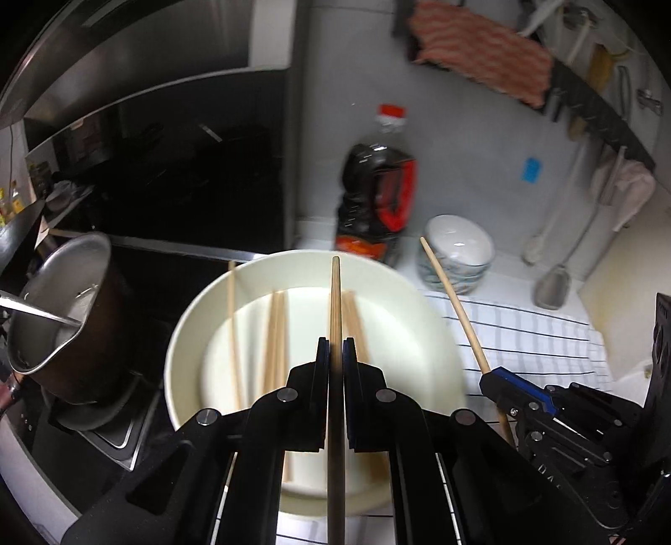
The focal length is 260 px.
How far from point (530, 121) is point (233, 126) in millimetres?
430

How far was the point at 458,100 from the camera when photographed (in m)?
0.269

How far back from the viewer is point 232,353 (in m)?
0.266

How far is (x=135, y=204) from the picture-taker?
35.7cm

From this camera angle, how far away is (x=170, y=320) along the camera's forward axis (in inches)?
12.12

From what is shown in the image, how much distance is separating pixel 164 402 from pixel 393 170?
0.383m

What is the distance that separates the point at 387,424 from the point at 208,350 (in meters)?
0.254

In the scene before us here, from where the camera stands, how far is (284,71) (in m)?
0.210

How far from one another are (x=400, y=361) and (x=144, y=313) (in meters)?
0.324

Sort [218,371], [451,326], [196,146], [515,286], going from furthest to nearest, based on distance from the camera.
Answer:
[515,286]
[451,326]
[196,146]
[218,371]

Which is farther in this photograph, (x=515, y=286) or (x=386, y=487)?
(x=515, y=286)

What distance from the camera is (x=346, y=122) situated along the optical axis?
12.73 inches

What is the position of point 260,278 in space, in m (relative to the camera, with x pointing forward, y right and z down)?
(0.309, -0.093, -0.003)

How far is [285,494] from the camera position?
0.551 feet

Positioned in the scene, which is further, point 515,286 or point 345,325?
point 515,286

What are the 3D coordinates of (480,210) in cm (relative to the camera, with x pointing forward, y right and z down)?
(38.8, 25.3, -12.2)

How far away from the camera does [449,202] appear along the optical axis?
0.389m
